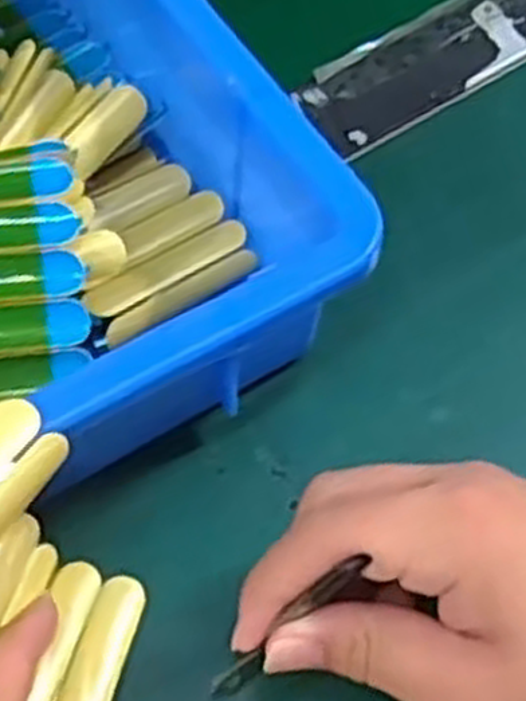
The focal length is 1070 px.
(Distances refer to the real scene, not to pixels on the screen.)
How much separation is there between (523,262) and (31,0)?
23.0 centimetres

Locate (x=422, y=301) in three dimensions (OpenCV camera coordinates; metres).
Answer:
(0.059, -0.018, 0.397)

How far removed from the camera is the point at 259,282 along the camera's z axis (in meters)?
0.314

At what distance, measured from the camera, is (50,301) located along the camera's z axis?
333 millimetres

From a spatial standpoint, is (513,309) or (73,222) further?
(513,309)

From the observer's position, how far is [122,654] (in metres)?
0.335

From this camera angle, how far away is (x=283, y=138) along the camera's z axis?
0.338m

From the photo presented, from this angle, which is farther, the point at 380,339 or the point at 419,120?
the point at 419,120

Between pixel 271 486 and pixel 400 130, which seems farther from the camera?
pixel 400 130

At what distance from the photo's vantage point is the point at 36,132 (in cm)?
40.8

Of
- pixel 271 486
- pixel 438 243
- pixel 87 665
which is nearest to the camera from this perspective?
pixel 87 665

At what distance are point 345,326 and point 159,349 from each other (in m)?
0.110

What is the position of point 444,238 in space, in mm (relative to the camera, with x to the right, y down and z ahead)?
(71, -43, 412)

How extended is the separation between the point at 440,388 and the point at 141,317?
0.353 ft

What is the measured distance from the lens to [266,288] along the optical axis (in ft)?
1.022

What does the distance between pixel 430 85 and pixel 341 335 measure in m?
0.126

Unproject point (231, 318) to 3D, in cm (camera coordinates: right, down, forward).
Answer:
(-0.9, -0.9, 30.6)

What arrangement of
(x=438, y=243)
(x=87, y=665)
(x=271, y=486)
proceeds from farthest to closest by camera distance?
(x=438, y=243)
(x=271, y=486)
(x=87, y=665)

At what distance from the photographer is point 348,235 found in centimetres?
32.2

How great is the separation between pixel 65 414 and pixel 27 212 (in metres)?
0.078

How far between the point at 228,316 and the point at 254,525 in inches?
3.44

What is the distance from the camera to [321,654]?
0.952 feet

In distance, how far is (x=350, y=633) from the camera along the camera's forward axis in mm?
289
